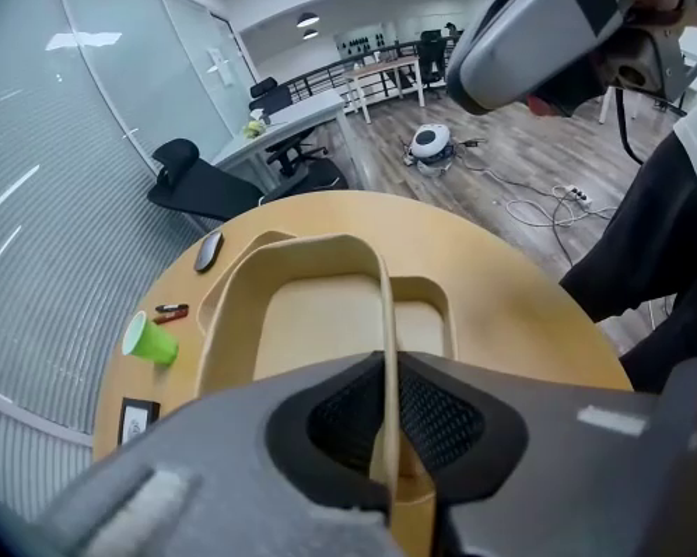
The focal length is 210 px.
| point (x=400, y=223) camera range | 28.3 centimeters |
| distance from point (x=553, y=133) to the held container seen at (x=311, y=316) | 273.5 centimeters |
